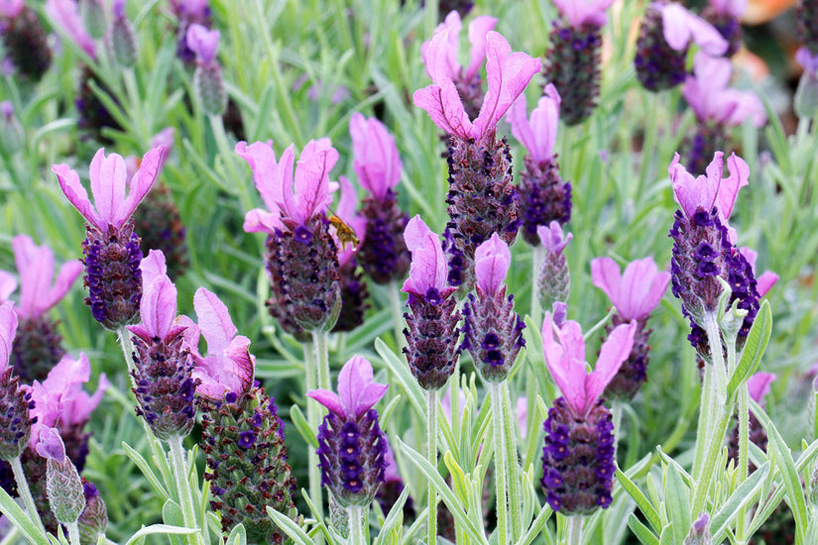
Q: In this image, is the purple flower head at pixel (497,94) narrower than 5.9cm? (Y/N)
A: Y.
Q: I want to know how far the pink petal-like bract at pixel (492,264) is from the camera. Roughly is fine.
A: 29cm.
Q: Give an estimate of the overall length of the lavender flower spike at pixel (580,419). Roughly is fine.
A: 4cm.
